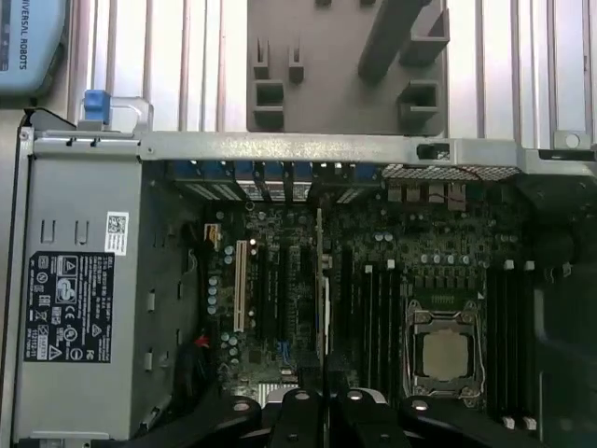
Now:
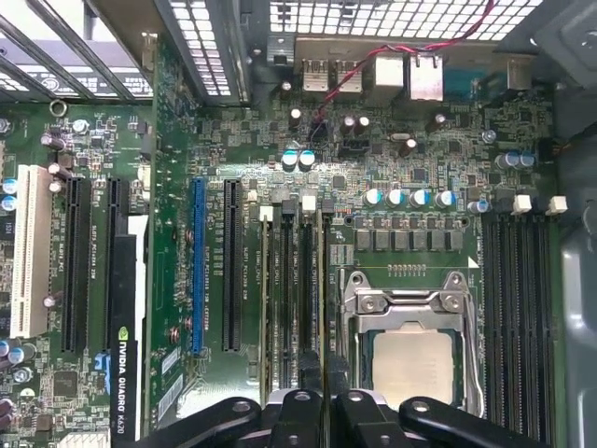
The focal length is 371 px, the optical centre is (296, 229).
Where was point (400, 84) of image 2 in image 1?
[442, 201]
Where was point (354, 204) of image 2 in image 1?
[412, 262]
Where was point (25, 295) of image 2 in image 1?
[241, 309]
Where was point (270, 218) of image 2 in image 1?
[370, 271]
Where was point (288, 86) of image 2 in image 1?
[379, 197]
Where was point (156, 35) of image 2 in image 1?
[332, 195]
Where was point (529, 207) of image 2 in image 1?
[512, 267]
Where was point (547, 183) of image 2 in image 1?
[525, 251]
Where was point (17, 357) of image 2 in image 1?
[233, 341]
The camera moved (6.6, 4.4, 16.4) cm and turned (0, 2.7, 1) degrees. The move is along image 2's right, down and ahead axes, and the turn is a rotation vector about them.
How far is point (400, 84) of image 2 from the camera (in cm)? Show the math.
Match in image 1: (442, 201)
Lens distortion: small
With the camera's turn undone = (442, 201) rotated by (0, -2.7, -1) degrees = (422, 199)
Disparity in y = 199 - 84 = 115 px
Pixels from centre = 199 - 229 = -30 px
Depth = (focal length * move down - pixels from centre * move ahead) / disparity = (371 * 4.4 - (-30) * 16.4) / 115 = (1632.4 - (-492)) / 115 = 2124.4 / 115 = 18.5 cm
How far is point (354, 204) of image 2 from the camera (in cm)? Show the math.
Match in image 1: (412, 262)
Lens distortion: small
With the camera's turn undone = (412, 262) rotated by (0, -2.7, -1) degrees = (394, 260)
Disparity in y = 260 - 204 = 56 px
Pixels from centre = 260 - 229 = 31 px
Depth = (focal length * move down - pixels from centre * move ahead) / disparity = (371 * 4.4 - 31 * 16.4) / 56 = (1632.4 - 508.4) / 56 = 1124 / 56 = 20.1 cm
